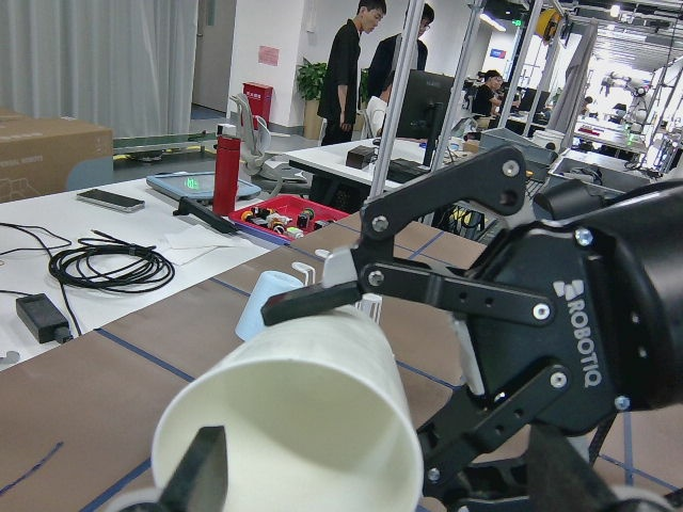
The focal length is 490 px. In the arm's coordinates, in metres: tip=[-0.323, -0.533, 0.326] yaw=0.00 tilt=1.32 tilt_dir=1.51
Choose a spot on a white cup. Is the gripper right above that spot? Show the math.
White cup: pixel (310, 404)
Spot straight below the gripper: (371, 476)
Offset right in the picture ~ -0.024 m
Offset up in the picture ~ 0.020 m
Picture right, in the arm's axes = (cos(yaw), sin(yaw)) = (cos(0.00), sin(0.00)) = (1.000, 0.000)
Picture up, in the arm's axes = (-sin(yaw), cos(yaw)) = (0.000, 1.000)
Move = offset right * picture right + offset up * picture up = -0.024 * (1.000, 0.000) + 0.020 * (0.000, 1.000) = (-0.024, 0.020) m
Goal = tip + move = (-0.323, -0.533) + (-0.024, 0.020) = (-0.347, -0.513) m
Distance to move = sqrt((-0.024)**2 + 0.020**2) = 0.031 m
Lined up (within 0.02 m)? 0.031 >= 0.02, so no
